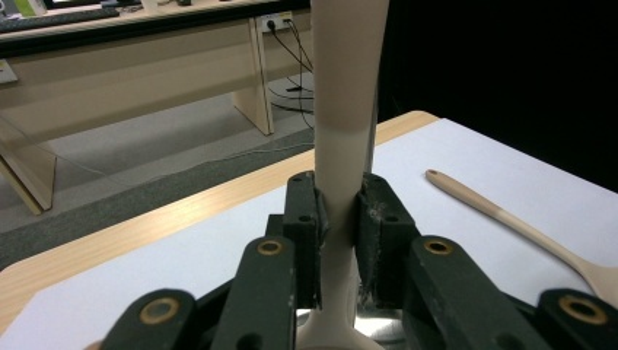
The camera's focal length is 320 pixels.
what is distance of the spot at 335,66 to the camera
7.4 cm.
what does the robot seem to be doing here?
gripping and holding up a utensil
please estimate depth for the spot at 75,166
152.0 cm.
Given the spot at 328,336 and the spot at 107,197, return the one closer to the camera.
The spot at 328,336.
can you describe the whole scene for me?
a black gripper is holding a pale beige utensil upright over a table covered with a white sheet. another beige utensil lies on the sheet to the right, and something shiny and metallic is partly visible under the gripper. behind it there's a light wood desk with a keyboard on it, some cables, a grey floor and a dark area on the right.
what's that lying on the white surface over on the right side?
a beige kitchen utensil with a long handle
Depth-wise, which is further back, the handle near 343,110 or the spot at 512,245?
The spot at 512,245.
